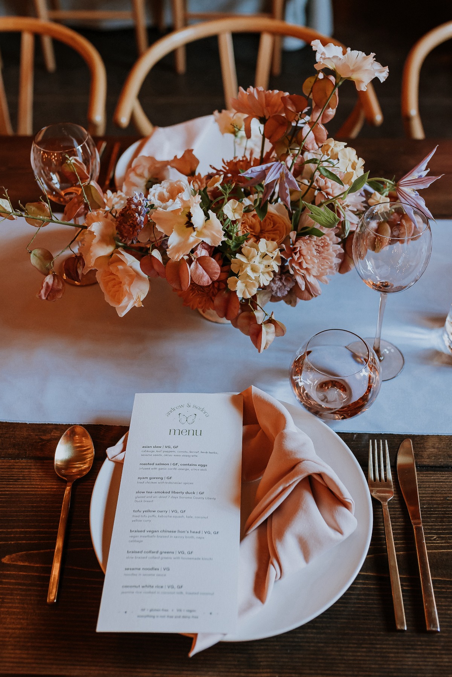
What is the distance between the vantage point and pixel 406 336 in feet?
2.83

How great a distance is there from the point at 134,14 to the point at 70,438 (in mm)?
2760

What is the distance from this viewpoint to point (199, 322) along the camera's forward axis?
2.93 feet

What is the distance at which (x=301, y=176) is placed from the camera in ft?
2.59

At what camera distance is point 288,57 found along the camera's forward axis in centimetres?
309

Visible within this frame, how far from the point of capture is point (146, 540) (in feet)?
1.94

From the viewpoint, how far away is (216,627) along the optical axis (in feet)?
1.74

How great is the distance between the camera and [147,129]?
1423mm

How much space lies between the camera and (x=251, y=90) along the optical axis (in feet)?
2.34

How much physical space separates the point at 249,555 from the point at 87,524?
0.21m

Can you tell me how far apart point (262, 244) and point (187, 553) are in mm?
370

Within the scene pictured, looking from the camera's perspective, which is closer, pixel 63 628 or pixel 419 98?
pixel 63 628

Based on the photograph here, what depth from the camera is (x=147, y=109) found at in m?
2.82

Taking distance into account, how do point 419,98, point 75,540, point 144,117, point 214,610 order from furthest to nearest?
point 419,98 > point 144,117 > point 75,540 > point 214,610

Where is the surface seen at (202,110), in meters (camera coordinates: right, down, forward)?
(-0.12, -1.17, 2.78)

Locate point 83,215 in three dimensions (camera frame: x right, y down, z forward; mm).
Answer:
(-221, -191, 841)

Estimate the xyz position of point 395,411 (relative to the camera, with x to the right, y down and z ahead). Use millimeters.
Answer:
(239, 102, 765)

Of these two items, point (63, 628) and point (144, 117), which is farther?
point (144, 117)

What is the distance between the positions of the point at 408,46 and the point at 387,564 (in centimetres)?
328

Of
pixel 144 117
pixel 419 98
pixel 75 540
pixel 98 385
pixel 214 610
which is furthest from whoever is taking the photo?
pixel 419 98

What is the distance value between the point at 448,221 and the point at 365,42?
8.66 ft

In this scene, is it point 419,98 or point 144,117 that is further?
point 419,98

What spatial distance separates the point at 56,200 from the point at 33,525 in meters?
0.59
